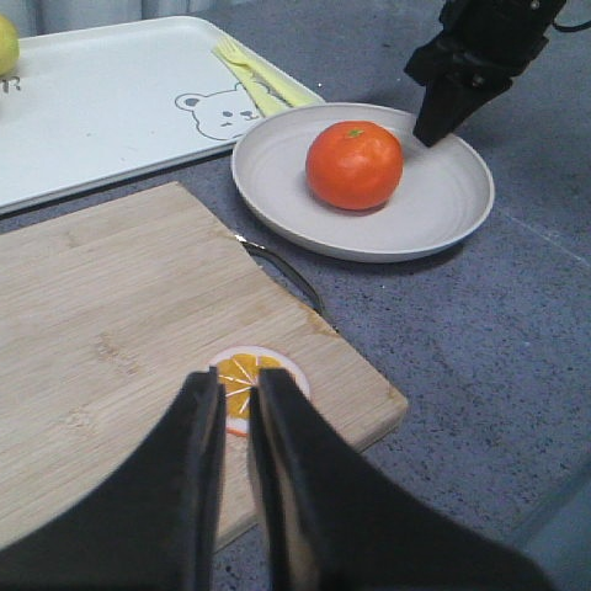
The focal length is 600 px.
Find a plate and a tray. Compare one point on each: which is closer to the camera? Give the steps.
Plate: at (442, 197), depth ≈ 48.2 cm
Tray: at (101, 105), depth ≈ 55.9 cm
Compare the depths: 48.2 < 55.9
Closer: plate
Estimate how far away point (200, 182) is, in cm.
48.7
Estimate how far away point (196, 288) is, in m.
0.37
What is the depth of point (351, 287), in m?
0.41
